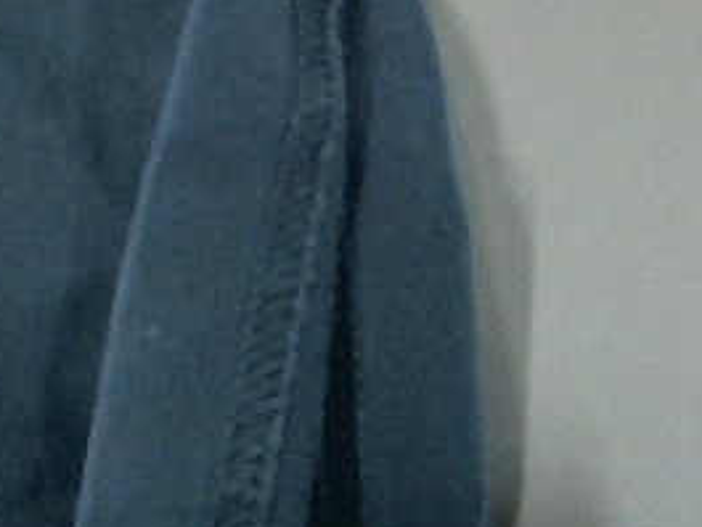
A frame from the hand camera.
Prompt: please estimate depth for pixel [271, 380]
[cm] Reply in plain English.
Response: Relative to the camera, pixel [271, 380] sits at a depth of 15.3 cm.

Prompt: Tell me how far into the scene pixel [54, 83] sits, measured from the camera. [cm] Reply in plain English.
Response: The range from the camera to pixel [54, 83] is 17.9 cm.

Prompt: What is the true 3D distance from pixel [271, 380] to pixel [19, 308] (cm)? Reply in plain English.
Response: The actual distance between pixel [271, 380] and pixel [19, 308] is close to 4.0 cm.

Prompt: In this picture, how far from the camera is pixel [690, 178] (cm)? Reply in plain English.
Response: The range from the camera to pixel [690, 178] is 17.4 cm.

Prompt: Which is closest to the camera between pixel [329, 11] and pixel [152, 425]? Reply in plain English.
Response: For pixel [329, 11] versus pixel [152, 425], closer to the camera is pixel [152, 425].

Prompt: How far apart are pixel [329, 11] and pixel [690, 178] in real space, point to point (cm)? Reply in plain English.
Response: Between pixel [329, 11] and pixel [690, 178], the distance is 5.6 cm.

